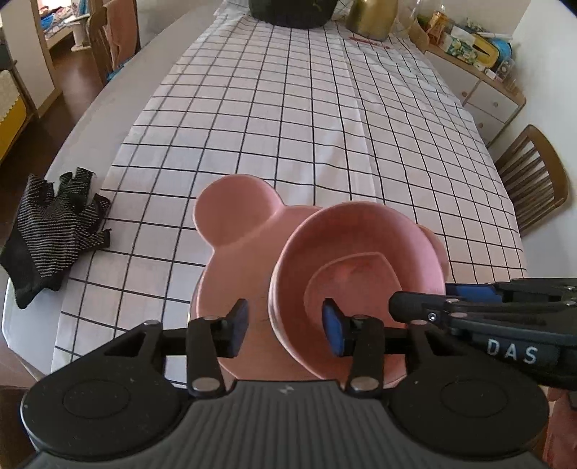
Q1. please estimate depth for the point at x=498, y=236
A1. 35.3 cm.

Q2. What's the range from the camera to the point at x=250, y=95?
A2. 38.6 cm.

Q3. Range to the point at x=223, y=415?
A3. 5.0 cm.

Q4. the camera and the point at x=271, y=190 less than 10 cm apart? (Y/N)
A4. N.

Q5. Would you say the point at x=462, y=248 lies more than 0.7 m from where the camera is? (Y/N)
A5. N.

